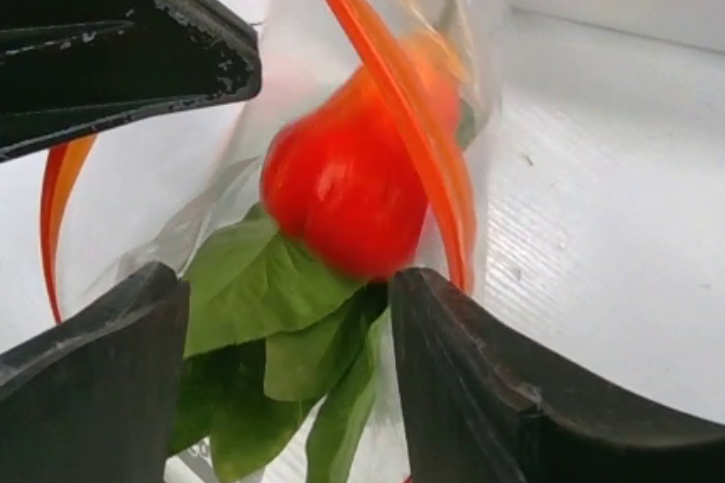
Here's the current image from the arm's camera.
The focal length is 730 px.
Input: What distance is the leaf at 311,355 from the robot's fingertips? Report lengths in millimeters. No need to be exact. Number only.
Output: 63
